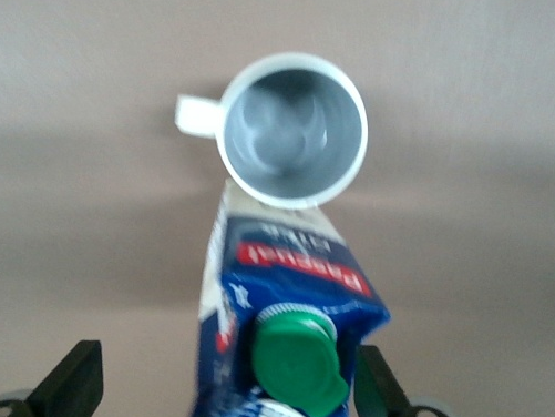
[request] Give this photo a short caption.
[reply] A robot gripper brings a blue carton up to a white mug.
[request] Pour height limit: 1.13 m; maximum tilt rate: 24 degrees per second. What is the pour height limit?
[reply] The pour height limit is 1.13 m.
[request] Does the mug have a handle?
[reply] Yes, the mug has a handle on its left side.
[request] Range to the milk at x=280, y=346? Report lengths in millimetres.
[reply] 156 millimetres
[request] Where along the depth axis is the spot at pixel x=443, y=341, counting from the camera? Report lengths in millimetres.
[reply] 378 millimetres
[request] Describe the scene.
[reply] A white mug with a handle sits on a plain beige-grey surface, seen from above with its opening facing the camera. Below it is a blue and white carton with a red label and a green screw cap. Dark gripper fingers show at the bottom edge of the photo.
